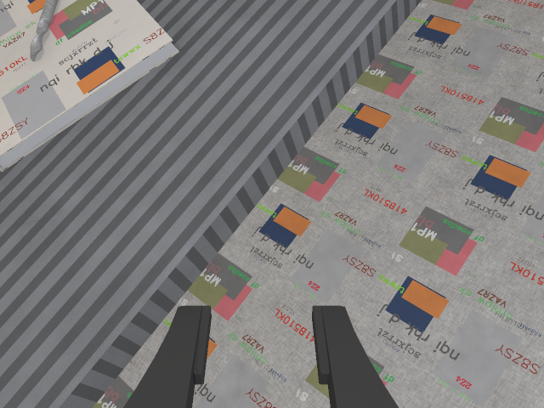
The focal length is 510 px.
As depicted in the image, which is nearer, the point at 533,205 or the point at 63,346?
the point at 63,346

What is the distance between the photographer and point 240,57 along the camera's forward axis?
0.36m

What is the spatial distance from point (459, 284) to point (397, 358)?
0.715 feet

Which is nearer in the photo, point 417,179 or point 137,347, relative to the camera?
point 137,347

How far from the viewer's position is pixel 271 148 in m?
0.32

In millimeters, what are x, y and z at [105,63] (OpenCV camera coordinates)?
(-122, -104, 379)

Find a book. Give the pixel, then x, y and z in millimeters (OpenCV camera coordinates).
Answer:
[69,65], at (-153, -104, 388)

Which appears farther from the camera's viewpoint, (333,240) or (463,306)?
(333,240)

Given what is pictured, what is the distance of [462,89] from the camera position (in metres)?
1.41

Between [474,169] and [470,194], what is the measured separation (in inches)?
2.84

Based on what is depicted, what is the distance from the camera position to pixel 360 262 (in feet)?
4.06

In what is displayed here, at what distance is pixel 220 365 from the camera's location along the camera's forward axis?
3.935 feet

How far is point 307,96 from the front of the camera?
1.081 ft

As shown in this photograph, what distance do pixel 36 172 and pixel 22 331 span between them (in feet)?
0.38

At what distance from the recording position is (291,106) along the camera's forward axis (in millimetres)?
328

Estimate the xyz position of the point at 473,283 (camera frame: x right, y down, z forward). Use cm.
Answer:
(44.9, 17.7, 114.4)

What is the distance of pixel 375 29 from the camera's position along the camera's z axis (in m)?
0.35

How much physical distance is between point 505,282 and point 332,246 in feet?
1.30
